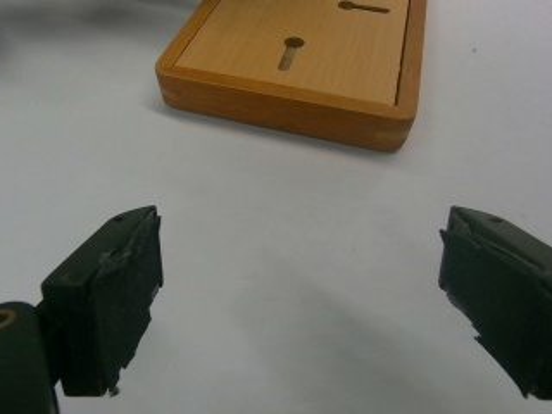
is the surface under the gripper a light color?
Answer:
yes, it's whitish grey.
Give me the range from the camera to the board at x=249, y=47. Answer in millimetres. Digits only.
Answer:
185
What is the distance between the camera and the spot at pixel x=533, y=316? Answer in millimetres. Digits only.
Answer:
67
If I drew a straight line from the spot at pixel x=533, y=316 to the board at x=249, y=47, how long would it be? Answer in millimetres. Digits only.
Answer:
165
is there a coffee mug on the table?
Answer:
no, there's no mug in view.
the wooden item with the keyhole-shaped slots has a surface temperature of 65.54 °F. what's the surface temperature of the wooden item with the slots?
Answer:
its surface temperature is 65.54 °F.
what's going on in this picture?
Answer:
a robot gripper with two dark, worn fingers is held over a pale surface, with a framed wooden board with slots in it near the top.
For this image, determine the depth of the spot at pixel x=269, y=133. Answer in millimetres. Digits only.
Answer:
183
